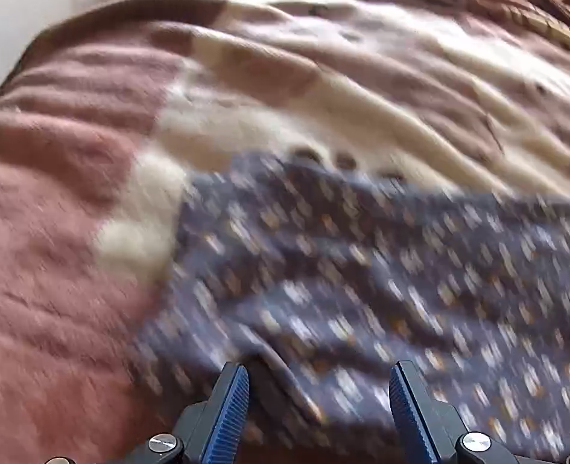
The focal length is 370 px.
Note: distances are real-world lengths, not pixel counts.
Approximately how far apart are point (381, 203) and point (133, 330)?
0.174 meters

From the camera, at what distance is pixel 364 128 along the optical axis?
1.119 feet

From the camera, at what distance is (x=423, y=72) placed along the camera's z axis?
0.436m

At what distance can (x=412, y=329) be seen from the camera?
7.49 inches

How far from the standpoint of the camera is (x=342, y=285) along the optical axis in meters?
0.205

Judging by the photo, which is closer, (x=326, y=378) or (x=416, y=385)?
(x=416, y=385)

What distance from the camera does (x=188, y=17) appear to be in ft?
1.511

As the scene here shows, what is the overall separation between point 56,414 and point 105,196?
6.50 inches

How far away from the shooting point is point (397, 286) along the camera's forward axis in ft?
0.674

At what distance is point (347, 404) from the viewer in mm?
151

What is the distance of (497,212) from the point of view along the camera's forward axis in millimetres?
238

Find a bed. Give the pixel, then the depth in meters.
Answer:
[15,257], 0.212 meters

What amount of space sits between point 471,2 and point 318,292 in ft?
2.888

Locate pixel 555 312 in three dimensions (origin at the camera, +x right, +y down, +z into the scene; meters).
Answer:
(0.178, 0.049, 0.193)

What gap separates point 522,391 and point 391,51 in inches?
18.63

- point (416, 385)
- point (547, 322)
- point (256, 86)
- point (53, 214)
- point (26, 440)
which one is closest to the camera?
point (416, 385)

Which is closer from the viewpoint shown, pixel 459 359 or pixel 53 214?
pixel 459 359

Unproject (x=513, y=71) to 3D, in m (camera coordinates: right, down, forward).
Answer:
(0.337, -0.256, 0.450)
